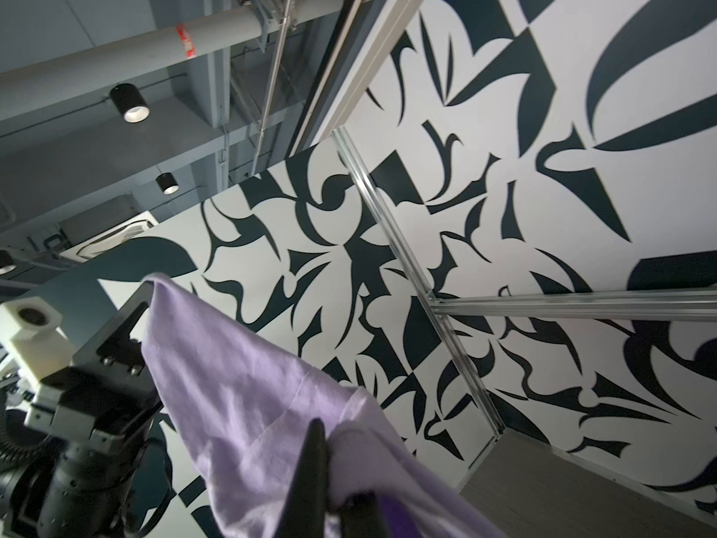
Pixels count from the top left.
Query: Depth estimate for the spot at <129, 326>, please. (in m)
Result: 0.234
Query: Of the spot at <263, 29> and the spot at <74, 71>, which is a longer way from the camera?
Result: spot at <263, 29>
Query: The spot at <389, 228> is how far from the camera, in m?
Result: 0.843
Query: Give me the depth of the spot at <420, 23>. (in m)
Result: 0.503
